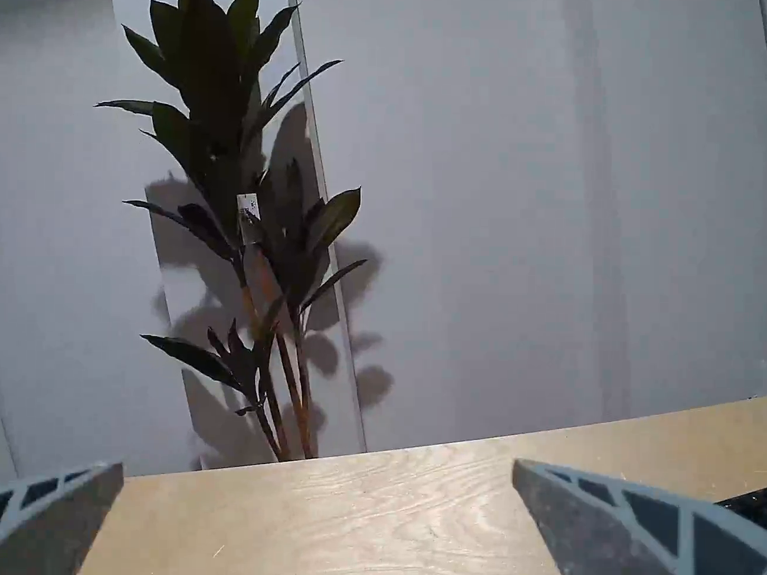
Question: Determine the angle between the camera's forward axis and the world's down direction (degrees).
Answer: 80°.

